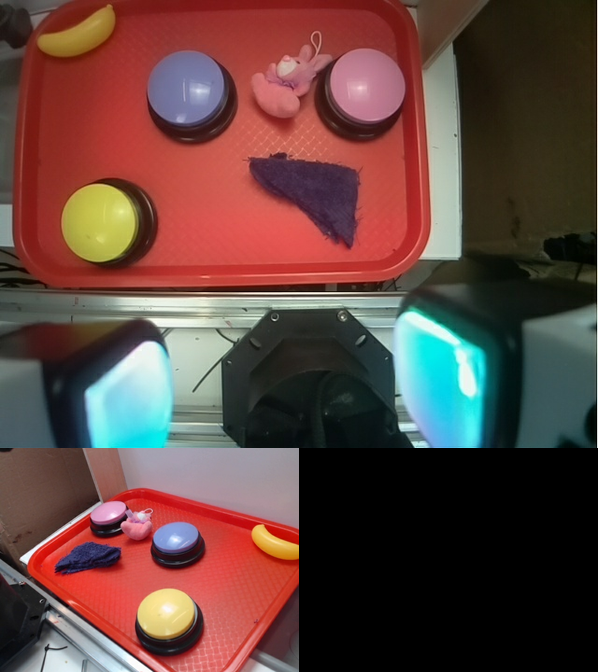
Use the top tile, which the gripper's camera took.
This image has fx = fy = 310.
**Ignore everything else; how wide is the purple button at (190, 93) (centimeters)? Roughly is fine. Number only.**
8

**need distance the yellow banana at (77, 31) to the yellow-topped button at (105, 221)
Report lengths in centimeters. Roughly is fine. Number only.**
21

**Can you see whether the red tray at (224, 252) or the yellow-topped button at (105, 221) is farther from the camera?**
red tray

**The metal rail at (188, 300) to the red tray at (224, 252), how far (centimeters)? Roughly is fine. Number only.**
6

